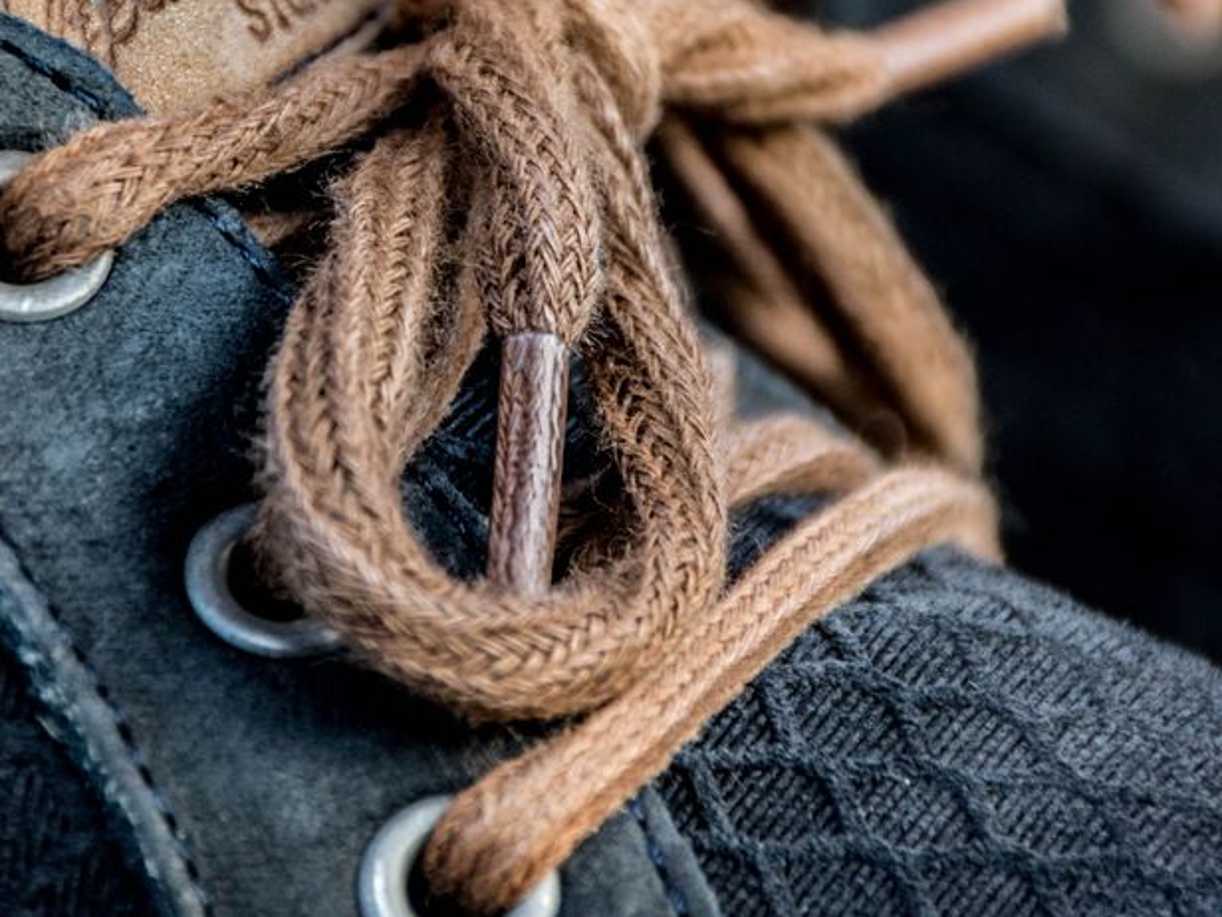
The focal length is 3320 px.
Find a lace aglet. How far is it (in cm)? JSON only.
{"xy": [528, 461], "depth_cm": 18.9}
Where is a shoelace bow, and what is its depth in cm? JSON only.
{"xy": [590, 294], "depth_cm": 19.2}
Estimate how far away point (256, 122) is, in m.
0.195
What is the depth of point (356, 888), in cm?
18.0
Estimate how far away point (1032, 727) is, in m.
0.198
